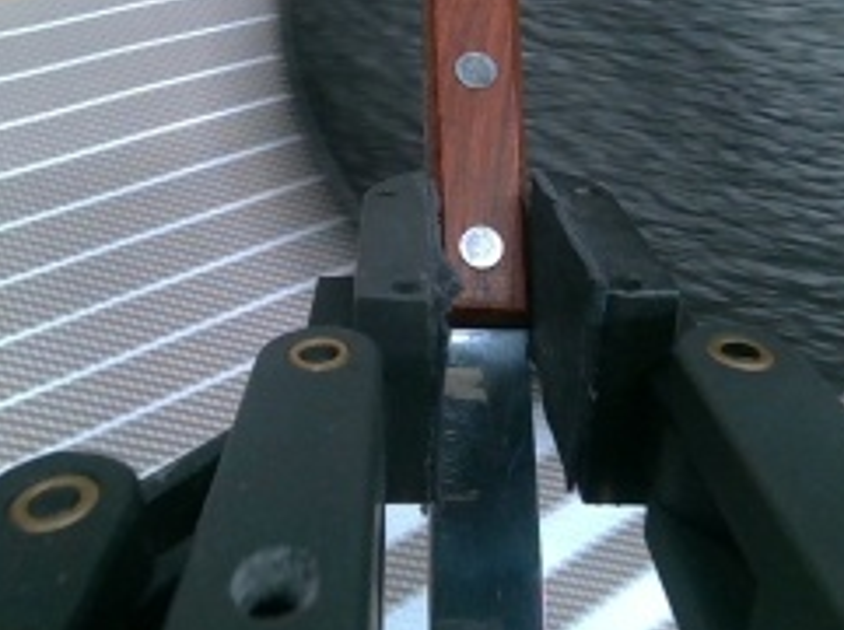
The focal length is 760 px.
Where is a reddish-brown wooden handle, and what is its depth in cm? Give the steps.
Position in the image: (478, 138)
Edge pixels: (424, 67), (518, 65)
Span in pixels = sqrt((518 - 424)**2 + (67 - 65)**2) = 94 px
Actual span ~ 1.3 cm
Distance from the camera = focal length * actual span / span in pixels = 760 * 1.3 / 94 = 10.5 cm
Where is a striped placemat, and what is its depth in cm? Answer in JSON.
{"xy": [50, 222], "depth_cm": 17.3}
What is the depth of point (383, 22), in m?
0.205
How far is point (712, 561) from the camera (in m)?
0.068
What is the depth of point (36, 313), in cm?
16.4
